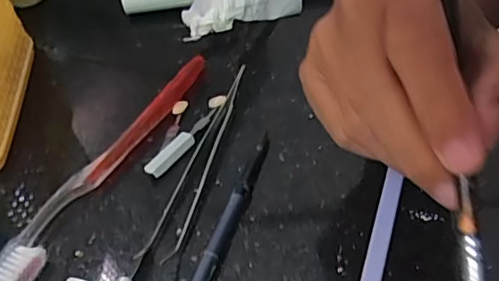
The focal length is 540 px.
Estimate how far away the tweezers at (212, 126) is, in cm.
30.5
